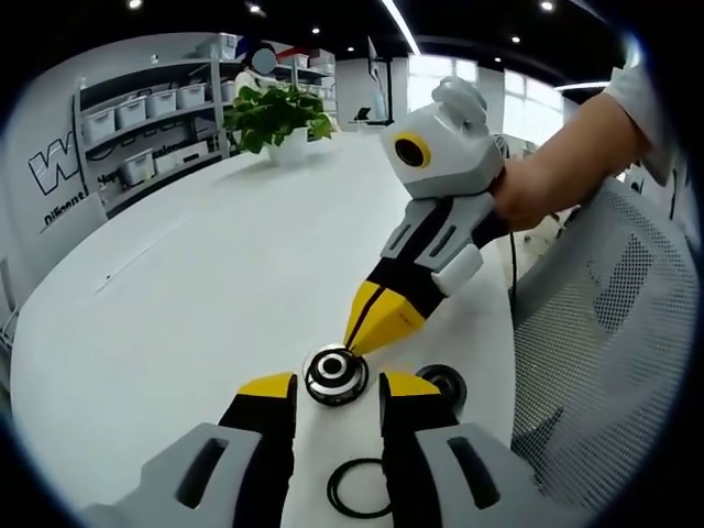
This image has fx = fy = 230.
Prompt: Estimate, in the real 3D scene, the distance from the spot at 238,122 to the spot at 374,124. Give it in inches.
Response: 56.7 inches

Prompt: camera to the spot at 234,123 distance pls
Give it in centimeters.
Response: 55.4 centimeters

